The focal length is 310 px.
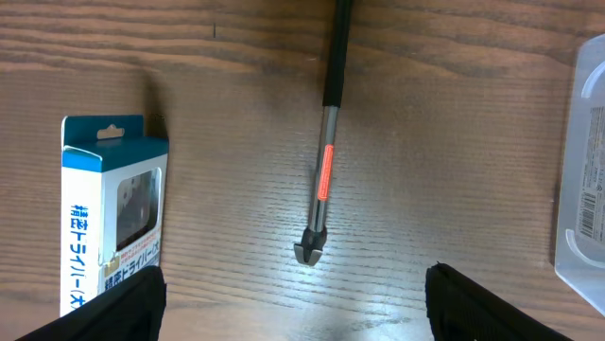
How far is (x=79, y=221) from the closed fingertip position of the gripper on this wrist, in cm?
13.8

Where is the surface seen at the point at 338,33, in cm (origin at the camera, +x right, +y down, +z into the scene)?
(2.3, -9.2, 20.4)

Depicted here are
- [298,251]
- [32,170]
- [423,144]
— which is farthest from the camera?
[32,170]

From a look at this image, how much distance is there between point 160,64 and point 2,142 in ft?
0.493

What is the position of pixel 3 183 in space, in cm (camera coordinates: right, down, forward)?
(-24.9, 1.0, 25.2)

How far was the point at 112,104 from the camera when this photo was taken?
0.762 feet

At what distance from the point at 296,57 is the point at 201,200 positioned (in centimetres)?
12.8

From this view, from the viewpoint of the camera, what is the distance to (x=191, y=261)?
0.811ft

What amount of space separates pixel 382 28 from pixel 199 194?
178 millimetres

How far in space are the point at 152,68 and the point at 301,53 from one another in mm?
110

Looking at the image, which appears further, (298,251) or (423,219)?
(423,219)

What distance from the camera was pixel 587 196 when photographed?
184 millimetres

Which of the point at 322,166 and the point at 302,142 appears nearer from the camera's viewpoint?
the point at 322,166

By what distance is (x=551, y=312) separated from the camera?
0.747ft

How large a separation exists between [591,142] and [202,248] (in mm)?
271

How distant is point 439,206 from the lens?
22.2 centimetres

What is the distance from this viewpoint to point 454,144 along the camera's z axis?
0.215 metres

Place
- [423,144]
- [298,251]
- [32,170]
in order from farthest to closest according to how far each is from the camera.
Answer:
[32,170], [423,144], [298,251]

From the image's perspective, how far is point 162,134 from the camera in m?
0.232

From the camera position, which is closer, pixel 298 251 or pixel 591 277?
pixel 298 251

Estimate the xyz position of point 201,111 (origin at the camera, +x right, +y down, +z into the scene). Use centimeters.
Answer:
(-7.6, -4.4, 22.7)

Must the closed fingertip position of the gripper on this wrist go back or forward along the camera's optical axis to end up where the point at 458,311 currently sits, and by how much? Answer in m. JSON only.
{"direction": "back", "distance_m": 0.020}

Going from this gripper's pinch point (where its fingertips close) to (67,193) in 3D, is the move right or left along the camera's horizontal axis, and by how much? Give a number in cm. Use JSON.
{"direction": "left", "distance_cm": 12.4}

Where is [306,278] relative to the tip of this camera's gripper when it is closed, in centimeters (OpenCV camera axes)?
(0.3, 5.1, 14.6)

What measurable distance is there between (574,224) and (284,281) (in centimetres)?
20.4

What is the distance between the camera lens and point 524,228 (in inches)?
8.65

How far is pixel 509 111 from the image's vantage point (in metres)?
0.208
